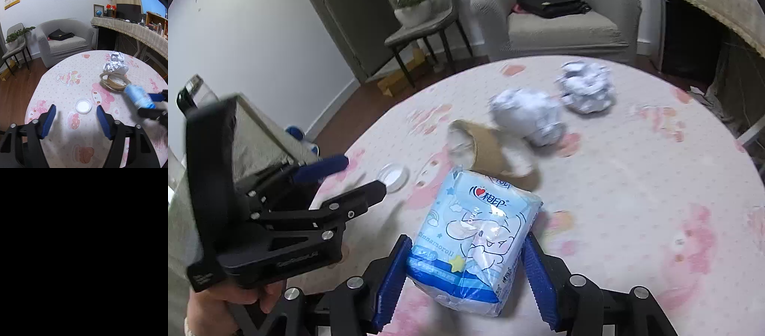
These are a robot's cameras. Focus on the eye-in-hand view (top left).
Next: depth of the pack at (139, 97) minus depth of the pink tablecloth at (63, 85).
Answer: -7.0cm
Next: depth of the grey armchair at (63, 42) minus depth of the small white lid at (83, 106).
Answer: 68.6cm
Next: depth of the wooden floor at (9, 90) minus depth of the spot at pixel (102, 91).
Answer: 58.8cm
